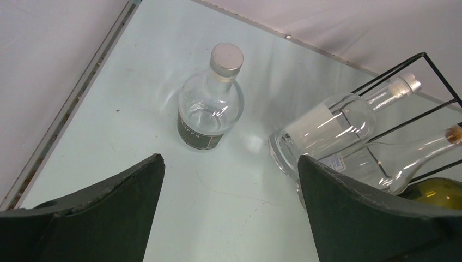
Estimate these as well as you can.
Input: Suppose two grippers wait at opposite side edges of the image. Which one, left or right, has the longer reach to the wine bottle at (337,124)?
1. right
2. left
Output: 2.
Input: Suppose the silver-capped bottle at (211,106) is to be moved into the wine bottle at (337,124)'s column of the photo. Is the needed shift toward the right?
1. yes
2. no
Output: 1.
